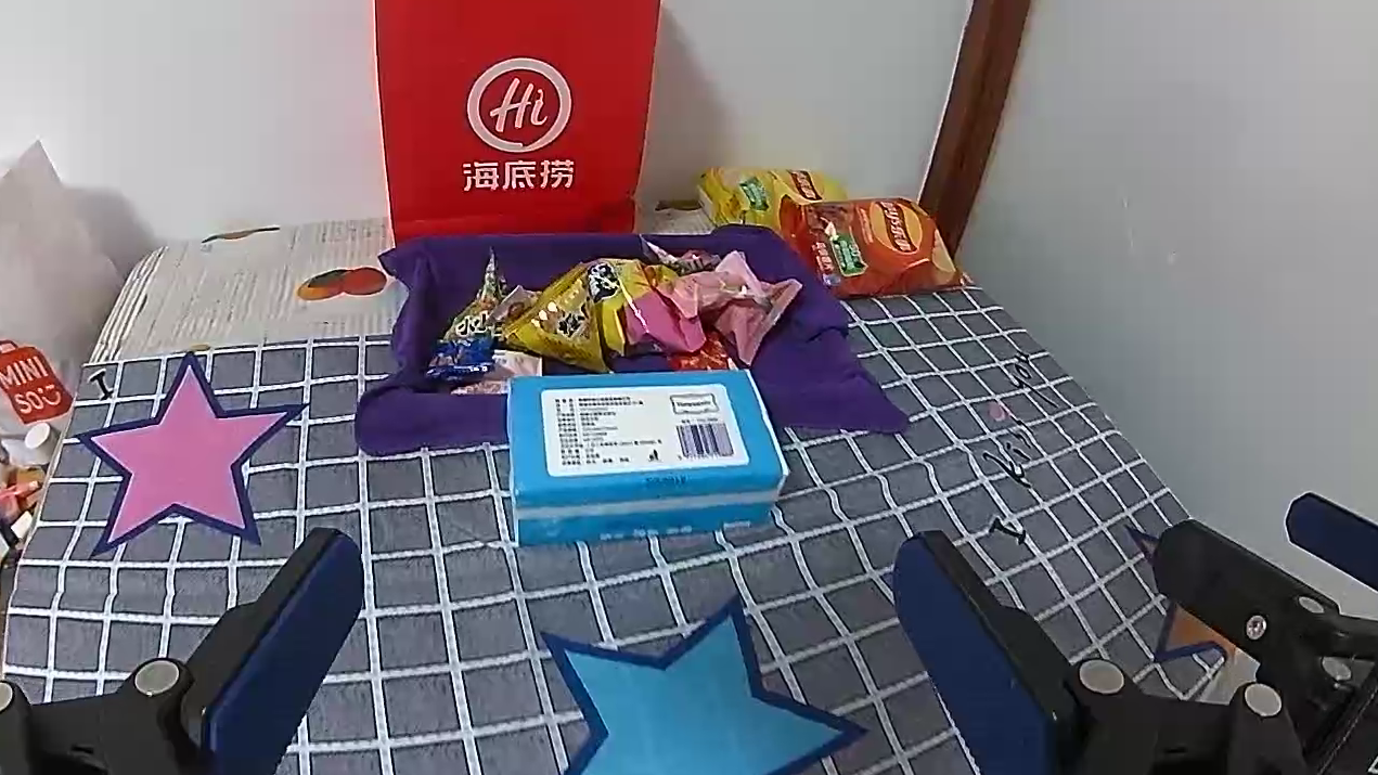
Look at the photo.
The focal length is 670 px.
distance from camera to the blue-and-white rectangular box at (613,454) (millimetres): 366
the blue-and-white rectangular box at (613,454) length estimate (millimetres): 155
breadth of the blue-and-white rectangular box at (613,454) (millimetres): 99
